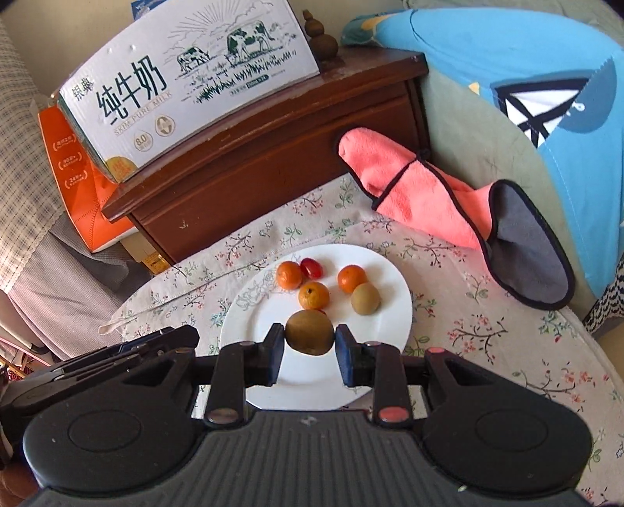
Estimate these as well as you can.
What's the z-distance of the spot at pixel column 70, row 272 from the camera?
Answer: 0.451 meters.
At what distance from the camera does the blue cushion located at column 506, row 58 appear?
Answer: I'd say 0.151 meters.
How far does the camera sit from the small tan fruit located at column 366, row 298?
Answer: About 0.263 meters.
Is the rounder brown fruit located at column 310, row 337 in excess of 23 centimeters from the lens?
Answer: No
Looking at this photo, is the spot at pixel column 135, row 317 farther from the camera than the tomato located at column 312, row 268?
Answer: Yes
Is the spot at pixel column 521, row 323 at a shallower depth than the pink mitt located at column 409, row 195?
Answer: Yes
